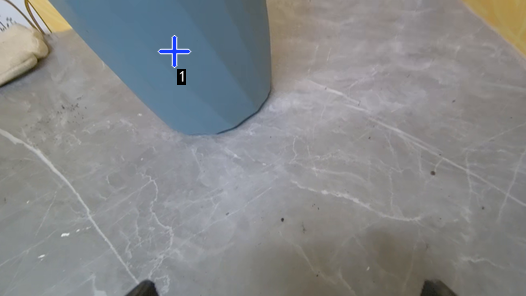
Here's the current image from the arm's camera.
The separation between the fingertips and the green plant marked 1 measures 13.9 cm.
